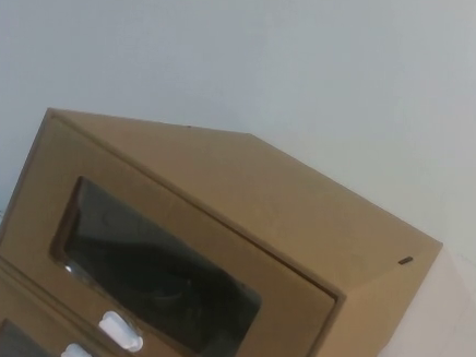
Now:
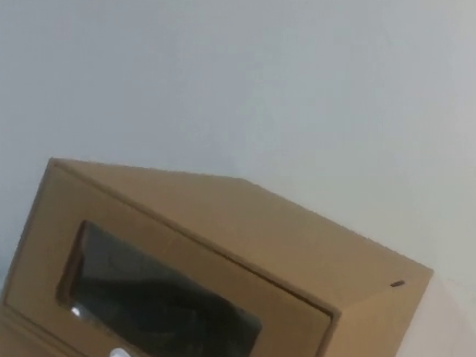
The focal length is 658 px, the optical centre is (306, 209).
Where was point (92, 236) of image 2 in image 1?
[88, 193]
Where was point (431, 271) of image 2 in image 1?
[441, 244]
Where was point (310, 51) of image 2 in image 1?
[332, 5]
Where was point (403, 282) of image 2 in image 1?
[411, 258]
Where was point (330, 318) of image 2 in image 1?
[334, 301]
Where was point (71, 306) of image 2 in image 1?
[65, 263]
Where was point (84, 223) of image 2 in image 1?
[81, 179]
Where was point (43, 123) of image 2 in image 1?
[48, 61]
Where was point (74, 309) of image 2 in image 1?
[68, 267]
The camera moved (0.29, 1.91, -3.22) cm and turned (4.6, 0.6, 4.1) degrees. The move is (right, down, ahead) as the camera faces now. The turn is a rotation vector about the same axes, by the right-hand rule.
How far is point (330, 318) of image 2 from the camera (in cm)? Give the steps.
In image 1: (334, 301)
Lens distortion: small
With the camera's turn undone = (334, 301) rotated by (-4.6, -0.6, -4.1) degrees = (336, 353)
Disparity in y = 353 - 318 = 35 px
Pixels from centre = 353 - 209 = 144 px
Depth = (focal length * move down - pixels from centre * move ahead) / disparity = (658 * 1.91 - 144 * (-3.22)) / 35 = (1256.78 - (-463.68)) / 35 = 1720.46 / 35 = 49.2 cm
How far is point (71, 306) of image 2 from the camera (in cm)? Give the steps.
In image 1: (65, 263)
Lens distortion: small
With the camera's turn undone = (65, 263) rotated by (-4.6, -0.6, -4.1) degrees = (61, 335)
Disparity in y = 335 - 306 = 29 px
Pixels from centre = 335 - 209 = 126 px
Depth = (focal length * move down - pixels from centre * move ahead) / disparity = (658 * 1.91 - 126 * (-3.22)) / 29 = (1256.78 - (-405.72)) / 29 = 1662.5 / 29 = 57.3 cm
